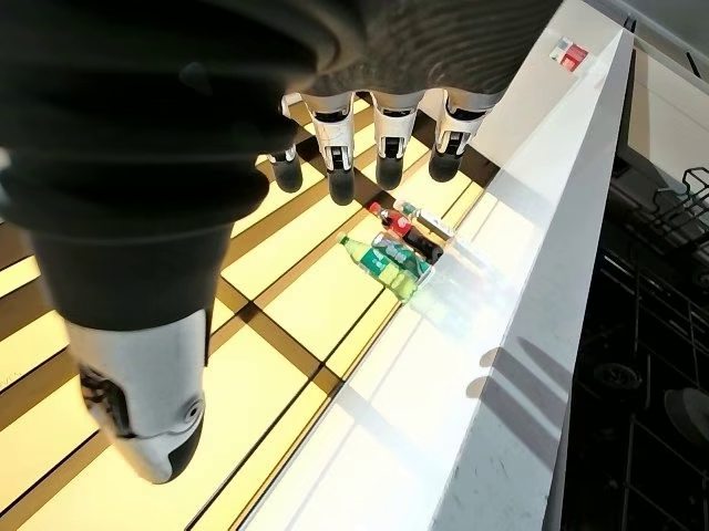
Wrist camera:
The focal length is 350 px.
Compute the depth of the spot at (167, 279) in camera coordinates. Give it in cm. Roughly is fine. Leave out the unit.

7

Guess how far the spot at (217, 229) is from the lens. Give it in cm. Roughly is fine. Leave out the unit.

7

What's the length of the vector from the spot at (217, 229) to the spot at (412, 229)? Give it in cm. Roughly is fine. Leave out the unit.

89

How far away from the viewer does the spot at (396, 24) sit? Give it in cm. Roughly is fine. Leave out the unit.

7

